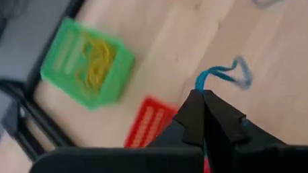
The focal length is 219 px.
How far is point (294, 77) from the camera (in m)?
0.28
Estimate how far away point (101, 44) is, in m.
0.41
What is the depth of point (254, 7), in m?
0.32
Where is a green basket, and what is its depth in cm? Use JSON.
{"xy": [87, 62], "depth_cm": 42.2}
